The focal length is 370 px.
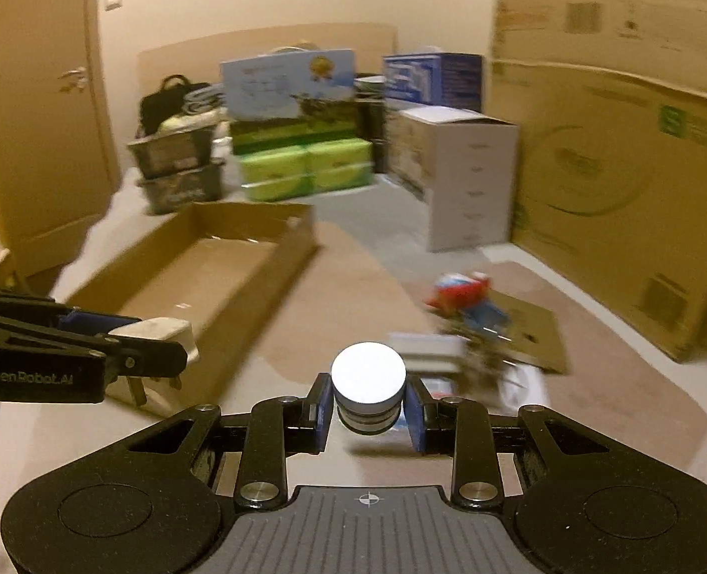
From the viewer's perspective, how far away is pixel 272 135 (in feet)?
2.338

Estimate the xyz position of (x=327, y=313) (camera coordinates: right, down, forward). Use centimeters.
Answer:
(-2.9, 2.9, 41.0)

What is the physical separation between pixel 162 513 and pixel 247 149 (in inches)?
30.05

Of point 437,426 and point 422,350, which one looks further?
point 422,350

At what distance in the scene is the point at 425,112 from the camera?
0.495 metres

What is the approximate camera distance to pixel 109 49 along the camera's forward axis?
125.5 cm

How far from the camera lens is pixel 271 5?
1444 millimetres

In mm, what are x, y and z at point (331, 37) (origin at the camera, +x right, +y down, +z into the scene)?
(-128, -1285, 1610)

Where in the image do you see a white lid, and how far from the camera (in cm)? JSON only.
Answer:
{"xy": [368, 378], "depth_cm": 12.1}

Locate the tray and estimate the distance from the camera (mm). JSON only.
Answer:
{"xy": [205, 274], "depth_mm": 493}

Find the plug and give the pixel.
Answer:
[162, 331]

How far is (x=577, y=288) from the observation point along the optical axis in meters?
0.420

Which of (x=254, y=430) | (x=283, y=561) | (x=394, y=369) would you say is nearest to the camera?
(x=283, y=561)

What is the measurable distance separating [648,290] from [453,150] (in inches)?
11.54

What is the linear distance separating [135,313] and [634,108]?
2.059 ft

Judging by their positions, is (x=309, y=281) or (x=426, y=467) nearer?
(x=426, y=467)

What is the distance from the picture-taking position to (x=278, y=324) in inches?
15.63

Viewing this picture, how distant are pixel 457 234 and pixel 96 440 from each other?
50.5 centimetres

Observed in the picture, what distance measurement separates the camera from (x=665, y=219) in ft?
0.905

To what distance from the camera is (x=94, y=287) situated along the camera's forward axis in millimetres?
378
